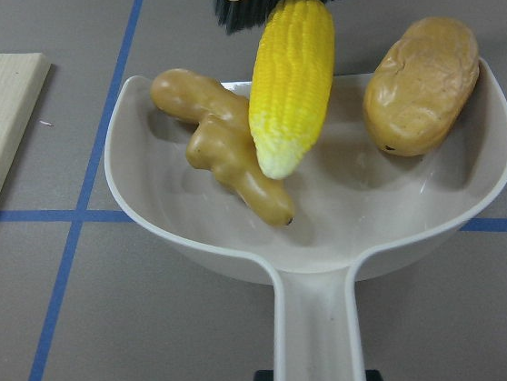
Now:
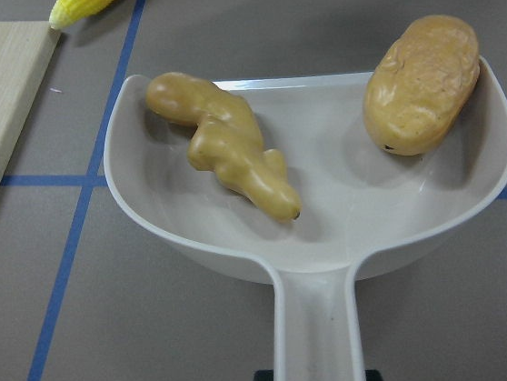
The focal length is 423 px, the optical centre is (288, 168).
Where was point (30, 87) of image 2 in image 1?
[20, 121]
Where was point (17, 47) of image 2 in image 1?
[7, 80]
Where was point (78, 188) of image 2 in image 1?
[68, 224]
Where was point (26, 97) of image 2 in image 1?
[16, 131]
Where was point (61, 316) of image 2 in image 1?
[51, 355]
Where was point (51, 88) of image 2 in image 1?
[41, 122]
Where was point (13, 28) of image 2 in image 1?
[2, 61]
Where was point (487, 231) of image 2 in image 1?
[473, 263]
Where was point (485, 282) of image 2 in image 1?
[472, 315]
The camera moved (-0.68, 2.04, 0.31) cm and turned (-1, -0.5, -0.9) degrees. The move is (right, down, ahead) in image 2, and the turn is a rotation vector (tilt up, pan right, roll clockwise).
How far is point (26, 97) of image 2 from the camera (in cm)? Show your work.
Same point in image 1: (16, 131)
Lens distortion: small
Without the rotation = (16, 131) rotated by (1, 0.5, 0.9) degrees = (21, 120)
Shift in y = 120 - 97 = 23 px
Pixels from centre = 120 - 168 = -48 px
Depth = (focal length * move down - pixels from centre * move ahead) / shift = (423 * 2.04 - (-48) * 0.31) / 23 = (862.92 - (-14.88)) / 23 = 877.8 / 23 = 38.2 cm
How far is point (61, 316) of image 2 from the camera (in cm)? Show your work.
Same point in image 1: (51, 355)
Lens distortion: small
Without the rotation = (51, 355) rotated by (1, 0.5, 0.9) degrees = (55, 342)
Shift in y = 342 - 316 = 26 px
Pixels from centre = 342 - 168 = 174 px
Depth = (focal length * move down - pixels from centre * move ahead) / shift = (423 * 2.04 - 174 * 0.31) / 26 = (862.92 - 53.94) / 26 = 808.98 / 26 = 31.1 cm
